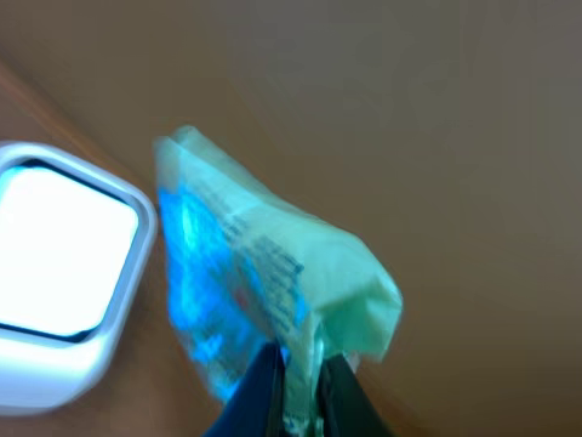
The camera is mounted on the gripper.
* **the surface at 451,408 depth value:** 51.7 cm
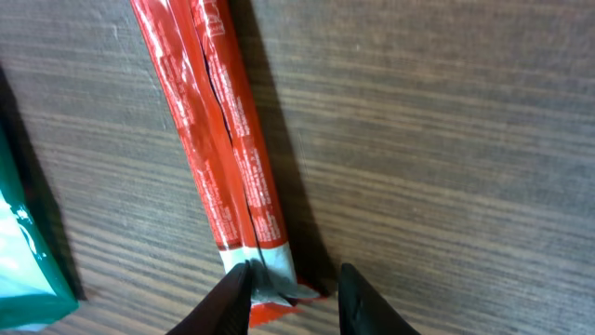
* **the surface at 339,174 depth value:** 9.2 cm
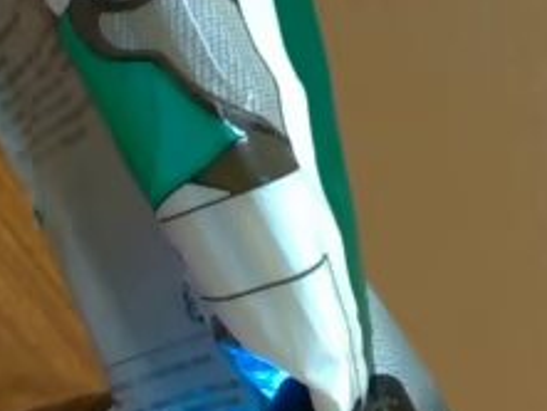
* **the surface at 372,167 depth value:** 26.7 cm
